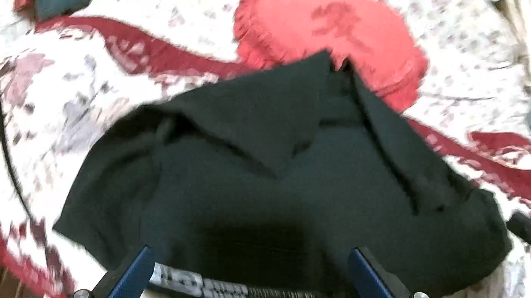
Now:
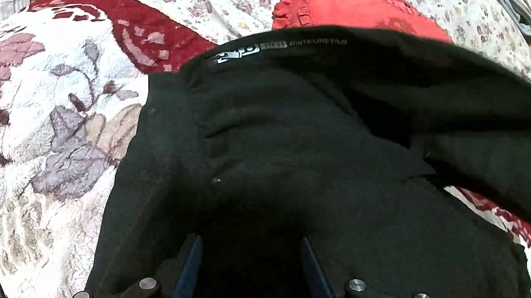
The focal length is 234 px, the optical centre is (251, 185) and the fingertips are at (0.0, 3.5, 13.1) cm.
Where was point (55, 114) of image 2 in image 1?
[67, 106]
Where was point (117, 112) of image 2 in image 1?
[110, 103]
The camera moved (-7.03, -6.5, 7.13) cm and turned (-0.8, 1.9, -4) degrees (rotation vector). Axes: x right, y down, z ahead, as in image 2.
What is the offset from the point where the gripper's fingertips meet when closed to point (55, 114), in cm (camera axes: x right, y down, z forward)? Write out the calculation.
Match in image 1: (67, 106)
Lens distortion: too large to triangulate
Estimated depth ≈ 16.4 cm
Right of the camera ≈ -19.4 cm
Down from the camera ≈ -7.1 cm
From the fingertips = (right, down, depth) - fingertips = (-19.4, -7.1, 16.4) - (0.0, 3.5, 13.1) = (-19.4, -10.6, 3.3) cm
Would the fingertips close on that exact spot? no
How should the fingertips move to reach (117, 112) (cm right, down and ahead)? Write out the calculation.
Match in image 1: (110, 103)
Lens distortion: too large to triangulate
Estimated depth ≈ 20.1 cm
Right of the camera ≈ -13.5 cm
Down from the camera ≈ -7.5 cm
From the fingertips = (right, down, depth) - fingertips = (-13.5, -7.5, 20.1) - (0.0, 3.5, 13.1) = (-13.5, -11.0, 7.0) cm
Would the fingertips close on that exact spot? no
